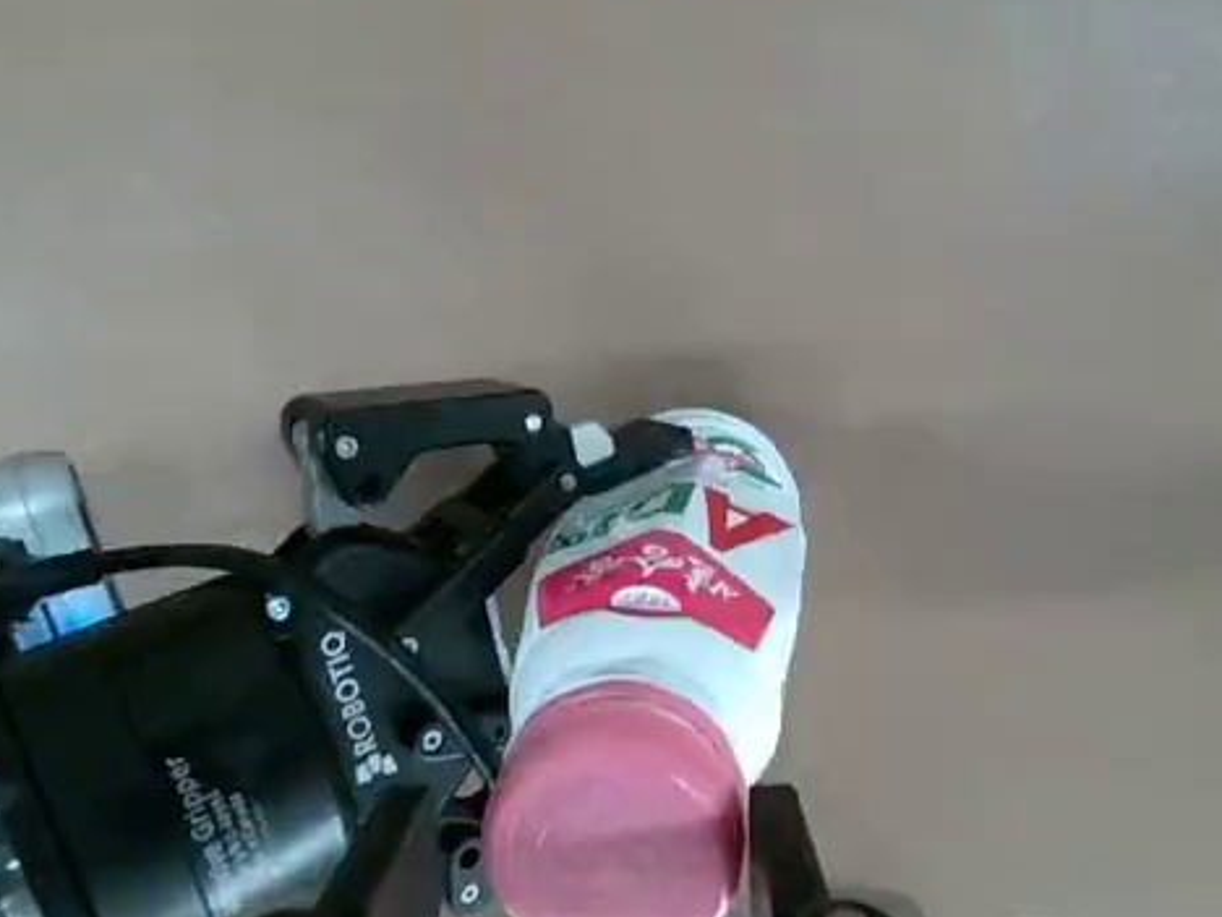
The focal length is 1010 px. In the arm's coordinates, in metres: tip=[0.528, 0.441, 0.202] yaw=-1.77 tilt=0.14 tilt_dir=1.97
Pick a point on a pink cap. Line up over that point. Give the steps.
Pink cap: pixel (620, 826)
Going straight down, the gripper lands at: (598, 823)
Offset right in the picture ≈ 0.004 m
Offset up in the picture ≈ 0.004 m
Picture right, in the arm's axes = (cos(yaw), sin(yaw)) = (cos(-1.77), sin(-1.77)) = (-0.198, -0.980)
Picture up, in the arm's axes = (-sin(yaw), cos(yaw)) = (0.980, -0.198)
Move = offset right × picture right + offset up × picture up = 0.004 × (-0.198, -0.980) + 0.004 × (0.980, -0.198) = (0.003, -0.005) m
Goal = tip + move = (0.528, 0.441) + (0.003, -0.005) = (0.531, 0.436) m
Length of the move = √(0.003² + (-0.005)²) = 0.006 m
Lined up to begin with (within 0.02 m)? 0.006 < 0.02, so yes
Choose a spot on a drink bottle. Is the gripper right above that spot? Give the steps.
Drink bottle: pixel (664, 581)
Going straight down, the gripper lands at: (598, 823)
Offset right in the picture ≈ 0.005 m
Offset up in the picture ≈ 0.026 m
Picture right, in the arm's axes = (cos(yaw), sin(yaw)) = (cos(-1.77), sin(-1.77)) = (-0.198, -0.980)
Picture up, in the arm's axes = (-sin(yaw), cos(yaw)) = (0.980, -0.198)
Move = offset right × picture right + offset up × picture up = 0.005 × (-0.198, -0.980) + 0.026 × (0.980, -0.198) = (0.024, -0.010) m
Goal = tip + move = (0.528, 0.441) + (0.024, -0.010) = (0.552, 0.431) m
Length of the move = √(0.024² + (-0.010)²) = 0.026 m
Lined up (within 0.02 m)? 0.026 ≥ 0.02, so no
